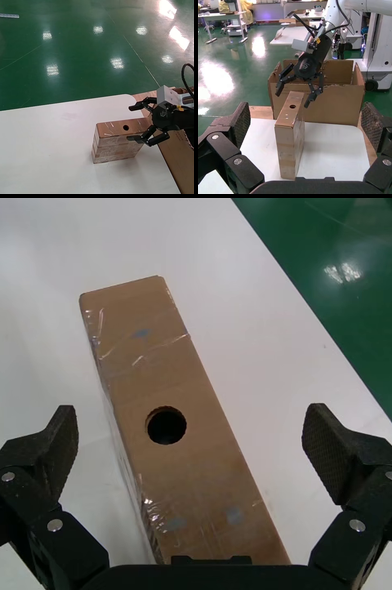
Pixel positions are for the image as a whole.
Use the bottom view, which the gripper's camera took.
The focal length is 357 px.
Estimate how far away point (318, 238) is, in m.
1.486
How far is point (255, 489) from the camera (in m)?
0.152
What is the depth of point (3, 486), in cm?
9.5
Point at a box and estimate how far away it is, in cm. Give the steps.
Location: (172, 435)
Edge pixels: (121, 457), (222, 413)
Size in the image = sqrt((222 - 121)^2 + (457 - 413)^2) = 110 px
True size: about 5.0 cm
Depth = focal length * true size / size in the image = 357 * 5.0 / 110 = 16.2 cm
